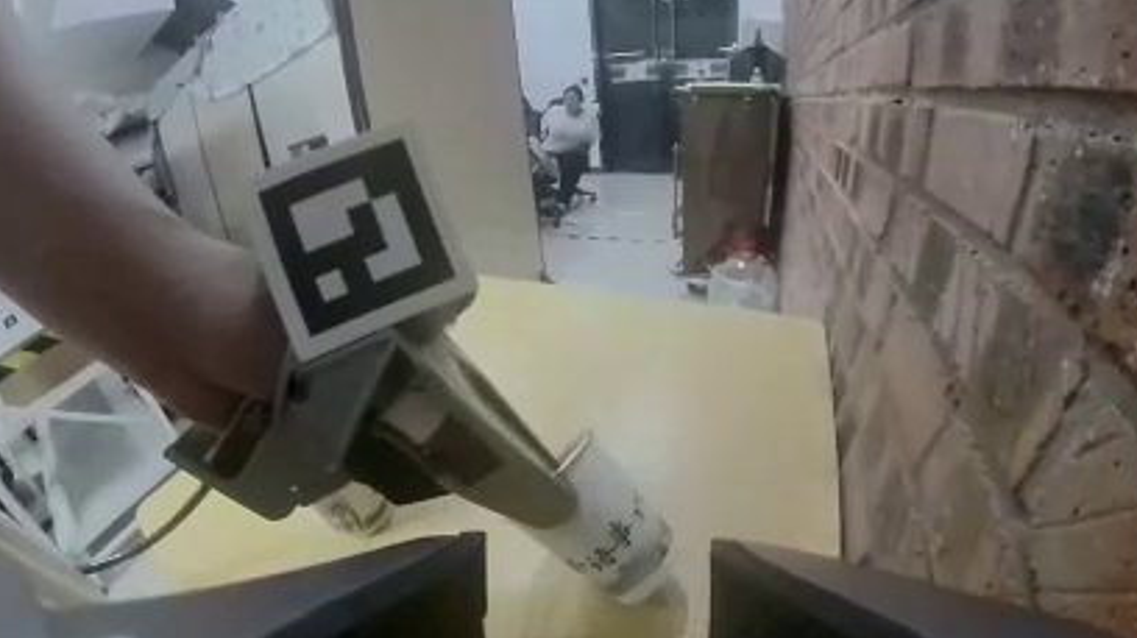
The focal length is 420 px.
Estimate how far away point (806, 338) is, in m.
0.498
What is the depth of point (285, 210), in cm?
11.1
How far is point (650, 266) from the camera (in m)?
2.715
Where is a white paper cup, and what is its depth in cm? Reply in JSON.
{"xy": [614, 541], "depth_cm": 20.8}
